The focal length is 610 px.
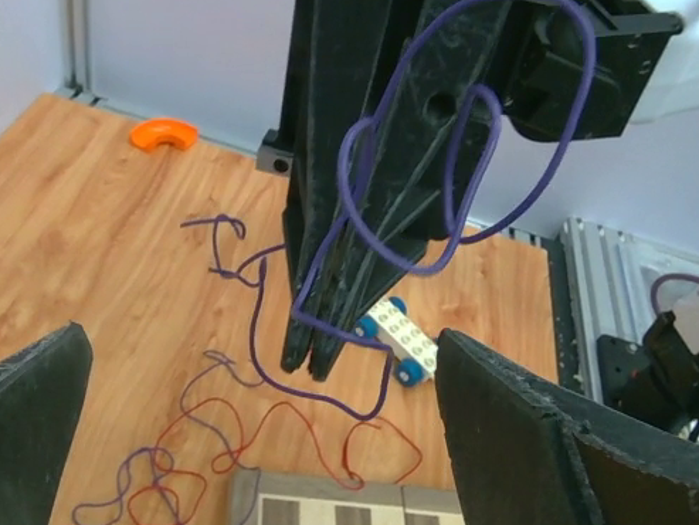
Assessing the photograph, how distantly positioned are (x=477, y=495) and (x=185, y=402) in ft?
1.524

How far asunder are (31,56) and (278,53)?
1.032 feet

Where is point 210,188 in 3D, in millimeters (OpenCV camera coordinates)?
(-174, -93, 748)

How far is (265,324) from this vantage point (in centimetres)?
63.2

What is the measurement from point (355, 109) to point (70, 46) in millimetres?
783

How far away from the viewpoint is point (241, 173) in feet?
2.563

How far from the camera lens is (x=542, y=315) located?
75.9cm

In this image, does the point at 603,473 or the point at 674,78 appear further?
the point at 674,78

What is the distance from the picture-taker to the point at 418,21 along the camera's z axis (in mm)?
170

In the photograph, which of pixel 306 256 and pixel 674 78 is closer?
pixel 306 256

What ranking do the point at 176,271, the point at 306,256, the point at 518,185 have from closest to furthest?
the point at 306,256
the point at 176,271
the point at 518,185

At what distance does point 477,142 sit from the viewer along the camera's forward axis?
202 mm

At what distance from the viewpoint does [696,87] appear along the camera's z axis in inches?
12.24

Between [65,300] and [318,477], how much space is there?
0.300 metres

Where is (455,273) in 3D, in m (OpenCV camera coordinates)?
(0.125, 0.013, 0.767)

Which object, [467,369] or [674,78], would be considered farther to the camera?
[674,78]

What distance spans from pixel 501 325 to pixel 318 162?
0.592 metres

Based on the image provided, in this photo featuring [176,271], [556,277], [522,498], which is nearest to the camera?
[522,498]

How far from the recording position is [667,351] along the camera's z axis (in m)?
0.601

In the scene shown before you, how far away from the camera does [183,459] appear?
510 millimetres

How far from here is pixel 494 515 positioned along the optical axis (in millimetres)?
115

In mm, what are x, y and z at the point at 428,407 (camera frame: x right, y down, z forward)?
(76, 144, 622)
